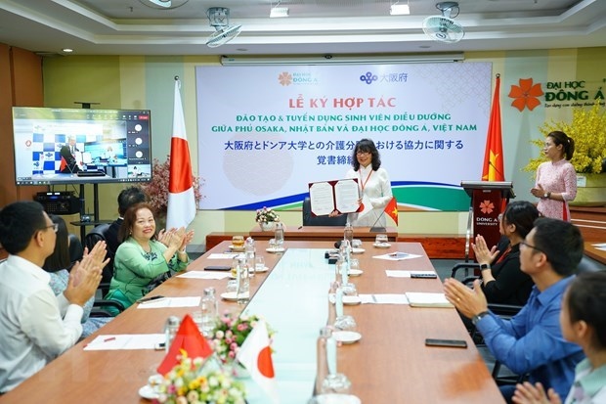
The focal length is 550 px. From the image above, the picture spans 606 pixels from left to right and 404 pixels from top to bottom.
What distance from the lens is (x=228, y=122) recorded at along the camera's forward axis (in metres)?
7.35

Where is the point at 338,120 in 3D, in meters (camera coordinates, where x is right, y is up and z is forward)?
(0.47, 1.07, 7.29)

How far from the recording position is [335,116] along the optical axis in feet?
23.9

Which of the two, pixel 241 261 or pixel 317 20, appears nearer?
pixel 241 261

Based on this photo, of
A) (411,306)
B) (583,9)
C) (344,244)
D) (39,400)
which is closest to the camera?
(39,400)

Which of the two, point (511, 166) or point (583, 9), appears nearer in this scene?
point (583, 9)

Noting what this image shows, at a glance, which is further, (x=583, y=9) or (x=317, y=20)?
(x=317, y=20)

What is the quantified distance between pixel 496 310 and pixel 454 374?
51.1 inches

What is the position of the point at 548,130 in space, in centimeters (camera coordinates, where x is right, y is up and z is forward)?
(309, 90, 693)

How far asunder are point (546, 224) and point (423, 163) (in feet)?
17.2

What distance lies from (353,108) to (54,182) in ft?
12.3

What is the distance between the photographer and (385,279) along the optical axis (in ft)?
10.4

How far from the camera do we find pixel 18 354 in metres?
2.02

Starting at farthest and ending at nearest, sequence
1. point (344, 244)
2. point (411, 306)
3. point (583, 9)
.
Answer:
point (583, 9), point (344, 244), point (411, 306)

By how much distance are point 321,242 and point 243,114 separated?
10.6 ft

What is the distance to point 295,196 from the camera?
7.40 metres

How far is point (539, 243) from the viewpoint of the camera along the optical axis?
81.0 inches

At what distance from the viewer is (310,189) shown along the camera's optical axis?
4.98 m

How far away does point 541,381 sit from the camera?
2002 millimetres

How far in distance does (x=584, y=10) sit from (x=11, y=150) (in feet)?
21.3

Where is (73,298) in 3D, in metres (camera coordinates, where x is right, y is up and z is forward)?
(-0.97, -0.41, 2.34)

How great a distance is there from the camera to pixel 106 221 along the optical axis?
6.84m

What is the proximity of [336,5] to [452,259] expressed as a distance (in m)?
3.40
